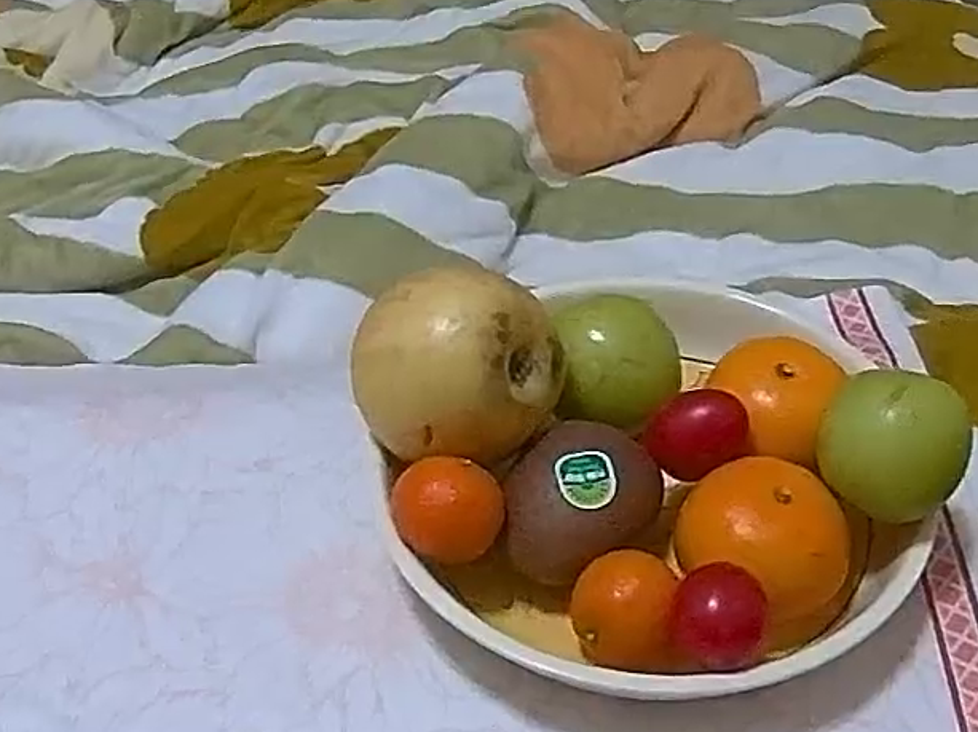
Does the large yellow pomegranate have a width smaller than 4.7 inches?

yes

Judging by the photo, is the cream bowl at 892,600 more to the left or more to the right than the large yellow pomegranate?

right

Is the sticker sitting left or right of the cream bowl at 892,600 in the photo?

left

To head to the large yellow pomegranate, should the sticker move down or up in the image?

up

